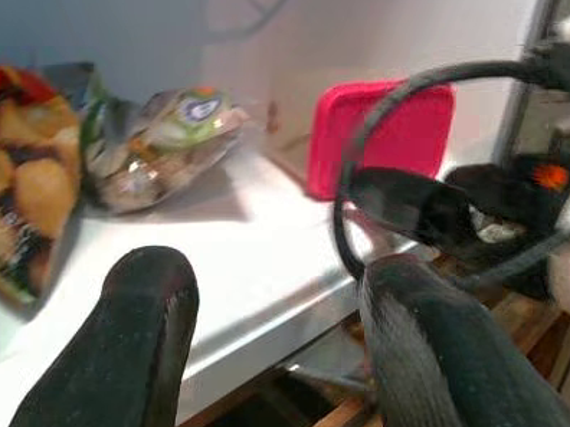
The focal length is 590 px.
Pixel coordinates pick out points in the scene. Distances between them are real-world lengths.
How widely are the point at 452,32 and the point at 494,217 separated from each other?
180 millimetres

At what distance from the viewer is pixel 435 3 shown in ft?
1.222

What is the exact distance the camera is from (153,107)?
0.939 ft

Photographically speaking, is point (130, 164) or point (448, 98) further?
point (448, 98)

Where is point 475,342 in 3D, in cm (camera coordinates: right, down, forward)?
(2.2, 1.5, 7.0)

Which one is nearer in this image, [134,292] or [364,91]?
[134,292]

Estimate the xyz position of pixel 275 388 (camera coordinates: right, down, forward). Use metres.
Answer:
(-0.004, 0.074, 0.250)

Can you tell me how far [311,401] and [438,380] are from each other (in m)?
0.186

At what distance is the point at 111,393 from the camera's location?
2.38 inches

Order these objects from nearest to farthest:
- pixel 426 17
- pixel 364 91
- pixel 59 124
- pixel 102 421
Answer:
pixel 102 421 → pixel 59 124 → pixel 364 91 → pixel 426 17

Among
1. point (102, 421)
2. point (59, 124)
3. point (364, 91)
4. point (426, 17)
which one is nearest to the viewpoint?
point (102, 421)

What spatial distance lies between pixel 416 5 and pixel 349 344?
22.9cm

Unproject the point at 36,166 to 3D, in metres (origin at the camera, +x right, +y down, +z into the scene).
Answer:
(-0.093, -0.018, 0.212)

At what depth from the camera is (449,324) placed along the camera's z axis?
0.244 feet

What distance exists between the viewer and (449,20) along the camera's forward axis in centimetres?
37.1

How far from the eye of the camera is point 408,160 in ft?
1.050

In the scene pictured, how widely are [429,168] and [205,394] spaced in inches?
7.40

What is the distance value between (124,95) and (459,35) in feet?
0.712

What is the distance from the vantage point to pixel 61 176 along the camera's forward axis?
22.0 centimetres

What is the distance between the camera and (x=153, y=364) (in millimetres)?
65

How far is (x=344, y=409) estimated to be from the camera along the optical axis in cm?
23.5

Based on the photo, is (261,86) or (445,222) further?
(261,86)

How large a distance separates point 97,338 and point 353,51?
378 mm
